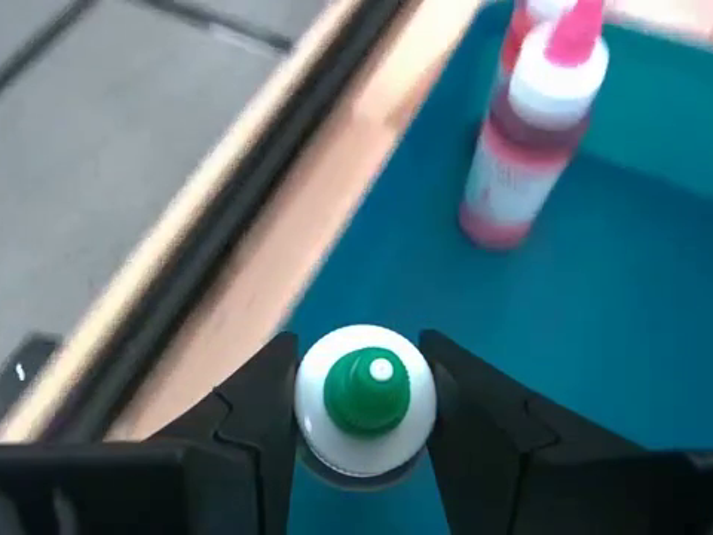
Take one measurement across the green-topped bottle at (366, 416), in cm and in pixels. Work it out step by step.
Real size ≈ 3.0 cm
Edges: (366, 326), (366, 486)
Apparent size = 486 - 326 = 160 px
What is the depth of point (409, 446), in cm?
8.5
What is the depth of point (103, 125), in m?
1.35
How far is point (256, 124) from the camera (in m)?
0.26
